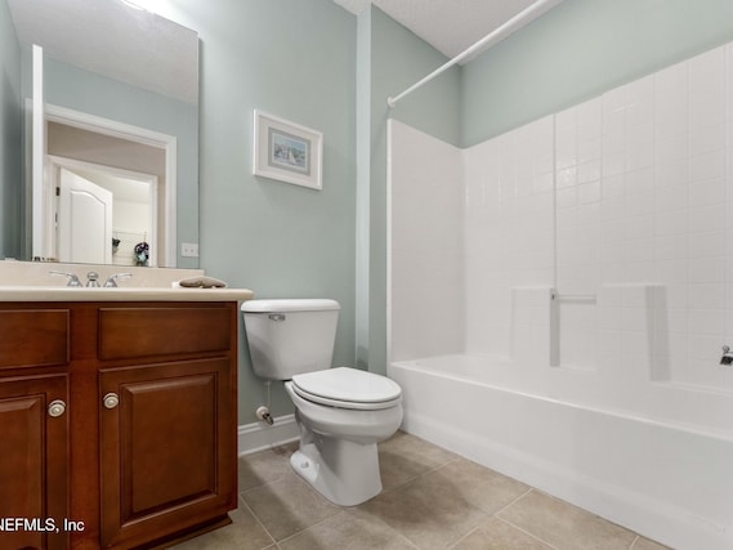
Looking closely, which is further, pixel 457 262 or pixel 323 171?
pixel 457 262

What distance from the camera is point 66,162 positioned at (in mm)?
1312

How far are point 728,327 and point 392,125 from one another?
6.32 feet

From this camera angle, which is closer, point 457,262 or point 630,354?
point 630,354

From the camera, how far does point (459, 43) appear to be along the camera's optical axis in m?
2.46

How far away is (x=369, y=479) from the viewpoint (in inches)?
54.8

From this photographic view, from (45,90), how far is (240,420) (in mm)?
1567

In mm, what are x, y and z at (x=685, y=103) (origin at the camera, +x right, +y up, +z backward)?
(1485, 798, -1709)

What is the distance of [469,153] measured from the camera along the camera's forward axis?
104 inches

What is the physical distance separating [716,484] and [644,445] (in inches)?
7.2

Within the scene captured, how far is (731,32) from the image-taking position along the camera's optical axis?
1.62m

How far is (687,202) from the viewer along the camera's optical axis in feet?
5.57

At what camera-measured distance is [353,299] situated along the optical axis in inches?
86.1

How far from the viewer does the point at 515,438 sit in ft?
5.17

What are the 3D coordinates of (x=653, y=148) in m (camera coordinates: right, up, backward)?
(1.41, 0.62, -1.80)

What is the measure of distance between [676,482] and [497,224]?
1.63 m

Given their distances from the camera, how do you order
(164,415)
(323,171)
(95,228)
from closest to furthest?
(164,415), (95,228), (323,171)

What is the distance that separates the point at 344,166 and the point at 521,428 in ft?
5.45

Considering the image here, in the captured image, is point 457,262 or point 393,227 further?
point 457,262

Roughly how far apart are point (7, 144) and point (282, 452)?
1.68 m

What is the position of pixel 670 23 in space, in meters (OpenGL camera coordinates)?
(1.47, 1.22, -1.78)

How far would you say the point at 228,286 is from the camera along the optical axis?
5.52 ft

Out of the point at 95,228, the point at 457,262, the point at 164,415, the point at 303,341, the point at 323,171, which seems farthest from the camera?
the point at 457,262
